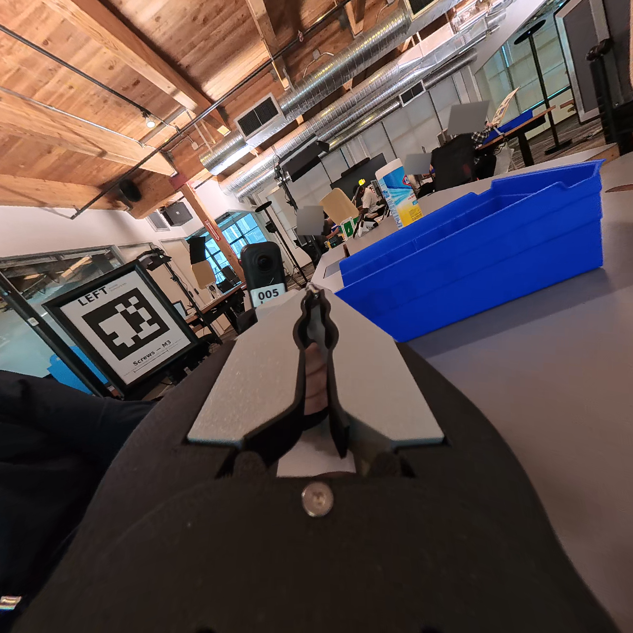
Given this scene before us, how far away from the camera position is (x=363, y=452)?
0.231ft

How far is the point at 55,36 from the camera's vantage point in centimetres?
228.2

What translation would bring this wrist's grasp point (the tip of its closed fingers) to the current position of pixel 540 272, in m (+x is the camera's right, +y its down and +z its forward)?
(0.235, -0.032, 0.126)

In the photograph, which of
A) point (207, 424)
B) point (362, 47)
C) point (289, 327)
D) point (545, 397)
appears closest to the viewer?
point (207, 424)

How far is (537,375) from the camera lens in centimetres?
20.1

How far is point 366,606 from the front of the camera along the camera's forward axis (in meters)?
0.04

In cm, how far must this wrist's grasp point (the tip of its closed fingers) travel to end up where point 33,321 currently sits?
145.9

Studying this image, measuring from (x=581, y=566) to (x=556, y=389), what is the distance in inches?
4.15

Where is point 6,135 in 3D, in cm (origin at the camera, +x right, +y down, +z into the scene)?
(-325.5, -190.5, 278.8)

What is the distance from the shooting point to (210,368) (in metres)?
0.08

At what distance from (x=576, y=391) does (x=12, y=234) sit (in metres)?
4.98

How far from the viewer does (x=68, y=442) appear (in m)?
0.36

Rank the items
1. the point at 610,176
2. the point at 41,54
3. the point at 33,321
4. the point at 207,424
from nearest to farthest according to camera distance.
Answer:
the point at 207,424
the point at 610,176
the point at 33,321
the point at 41,54

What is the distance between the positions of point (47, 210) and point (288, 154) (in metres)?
4.18

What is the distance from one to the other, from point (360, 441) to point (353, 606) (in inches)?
1.29

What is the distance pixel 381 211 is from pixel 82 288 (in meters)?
3.20

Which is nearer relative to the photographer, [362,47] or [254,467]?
[254,467]

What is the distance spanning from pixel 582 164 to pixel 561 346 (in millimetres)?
185

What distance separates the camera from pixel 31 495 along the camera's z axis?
301 millimetres

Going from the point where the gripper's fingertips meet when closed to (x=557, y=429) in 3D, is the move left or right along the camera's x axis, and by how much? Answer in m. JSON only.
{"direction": "right", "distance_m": 0.147}

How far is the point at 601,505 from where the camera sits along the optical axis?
124 mm

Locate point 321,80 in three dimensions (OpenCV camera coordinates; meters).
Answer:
(0.073, -3.347, 3.774)

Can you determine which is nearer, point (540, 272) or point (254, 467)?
point (254, 467)

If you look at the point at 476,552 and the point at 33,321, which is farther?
the point at 33,321

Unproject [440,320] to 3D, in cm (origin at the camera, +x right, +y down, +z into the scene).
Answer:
(14.7, 0.5, 31.5)

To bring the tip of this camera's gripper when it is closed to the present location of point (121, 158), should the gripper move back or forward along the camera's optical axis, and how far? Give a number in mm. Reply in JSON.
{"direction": "forward", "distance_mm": 3496}

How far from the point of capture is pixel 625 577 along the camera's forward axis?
10.4cm
